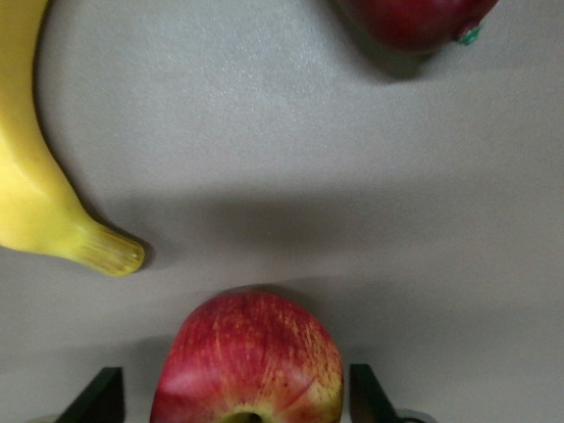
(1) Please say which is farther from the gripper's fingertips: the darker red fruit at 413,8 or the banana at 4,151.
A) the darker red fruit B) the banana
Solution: A
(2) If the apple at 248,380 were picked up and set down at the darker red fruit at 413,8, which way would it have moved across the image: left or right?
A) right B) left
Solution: A
